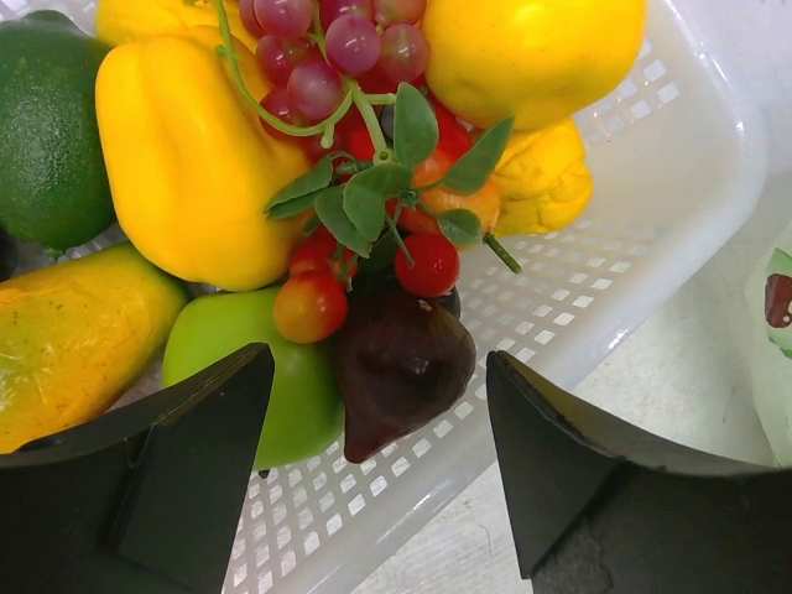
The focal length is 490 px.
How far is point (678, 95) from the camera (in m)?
0.187
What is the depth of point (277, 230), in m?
0.175
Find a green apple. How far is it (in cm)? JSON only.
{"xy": [224, 327], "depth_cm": 17.6}
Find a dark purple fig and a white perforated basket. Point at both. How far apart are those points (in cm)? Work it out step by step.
Dark purple fig: pixel (396, 359), depth ≈ 16.4 cm
White perforated basket: pixel (619, 248), depth ≈ 19.8 cm
Gap across the image ≈ 10.0 cm
Depth gap = 19.8 - 16.4 = 3.4 cm
Straight-line distance = sqrt(gap across the image^2 + depth gap^2) = sqrt(10.0^2 + 3.4^2) = 10.6 cm
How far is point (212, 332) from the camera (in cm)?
17.6
